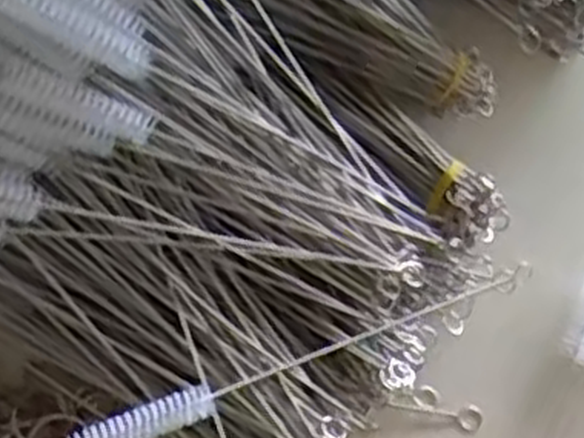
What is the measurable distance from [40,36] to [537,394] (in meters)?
0.254

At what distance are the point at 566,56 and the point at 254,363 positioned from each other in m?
0.222

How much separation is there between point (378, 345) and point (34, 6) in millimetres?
177

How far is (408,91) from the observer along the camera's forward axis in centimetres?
43.0

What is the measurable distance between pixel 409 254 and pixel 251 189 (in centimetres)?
7.3

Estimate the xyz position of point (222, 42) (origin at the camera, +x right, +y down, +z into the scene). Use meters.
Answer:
(-0.024, -0.062, 0.343)

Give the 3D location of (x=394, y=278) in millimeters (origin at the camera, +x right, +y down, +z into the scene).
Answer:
(41, 24, 382)

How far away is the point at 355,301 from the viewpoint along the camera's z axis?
381mm

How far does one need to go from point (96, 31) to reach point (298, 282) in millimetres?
120

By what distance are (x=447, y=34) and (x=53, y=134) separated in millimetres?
199

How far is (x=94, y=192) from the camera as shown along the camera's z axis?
340 mm

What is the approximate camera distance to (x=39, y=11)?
0.992 feet

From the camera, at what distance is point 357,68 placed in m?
0.416

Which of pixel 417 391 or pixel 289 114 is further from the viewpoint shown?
pixel 417 391

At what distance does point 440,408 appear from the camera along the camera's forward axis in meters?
0.400

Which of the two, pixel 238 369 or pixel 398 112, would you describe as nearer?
pixel 238 369

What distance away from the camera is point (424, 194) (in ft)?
1.344

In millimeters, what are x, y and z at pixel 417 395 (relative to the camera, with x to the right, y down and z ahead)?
(53, 75, 405)

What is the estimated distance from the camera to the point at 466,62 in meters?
0.428

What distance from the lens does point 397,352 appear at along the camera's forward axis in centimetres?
38.0
